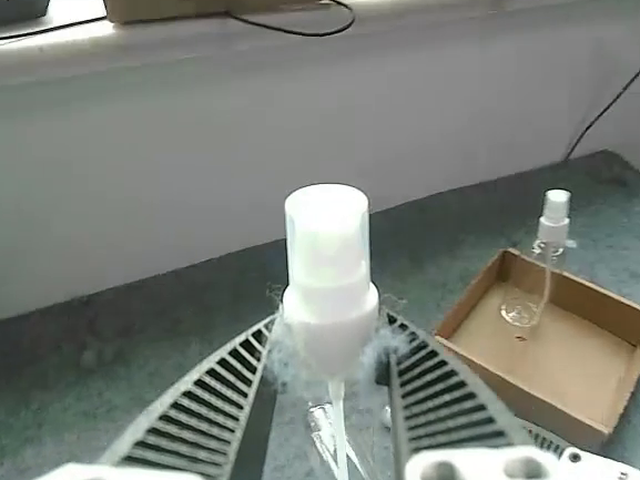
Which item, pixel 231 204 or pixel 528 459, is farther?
pixel 231 204

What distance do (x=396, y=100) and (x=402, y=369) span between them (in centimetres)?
48.8

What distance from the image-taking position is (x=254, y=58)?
18.03 inches

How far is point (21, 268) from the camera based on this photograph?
1.611 ft

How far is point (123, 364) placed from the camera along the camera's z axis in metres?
0.484

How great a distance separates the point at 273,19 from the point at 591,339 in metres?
0.421

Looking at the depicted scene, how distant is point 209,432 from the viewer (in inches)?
3.60

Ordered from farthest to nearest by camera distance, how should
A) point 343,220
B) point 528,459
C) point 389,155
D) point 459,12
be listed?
point 389,155 → point 459,12 → point 343,220 → point 528,459

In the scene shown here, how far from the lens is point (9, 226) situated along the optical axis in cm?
46.0

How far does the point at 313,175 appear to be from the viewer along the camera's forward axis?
57.3 cm

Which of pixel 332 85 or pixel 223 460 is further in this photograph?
pixel 332 85

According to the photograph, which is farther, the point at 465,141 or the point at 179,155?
the point at 465,141

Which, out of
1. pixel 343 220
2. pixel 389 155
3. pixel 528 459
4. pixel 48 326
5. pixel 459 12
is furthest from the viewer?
pixel 389 155

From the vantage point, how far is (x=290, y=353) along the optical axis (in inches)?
4.59

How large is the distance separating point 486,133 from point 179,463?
2.087 ft

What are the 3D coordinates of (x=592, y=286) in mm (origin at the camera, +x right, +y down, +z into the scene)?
(264, 45, 487)

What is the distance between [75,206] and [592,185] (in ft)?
2.112

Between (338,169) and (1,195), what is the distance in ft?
1.102

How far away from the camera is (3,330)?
0.516 m

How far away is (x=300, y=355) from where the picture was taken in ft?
0.384

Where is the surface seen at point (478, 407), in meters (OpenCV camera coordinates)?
(0.029, 0.031, 0.093)

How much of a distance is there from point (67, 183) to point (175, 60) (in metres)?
0.151

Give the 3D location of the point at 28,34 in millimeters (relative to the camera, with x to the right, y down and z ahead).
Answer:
(-205, -144, 354)
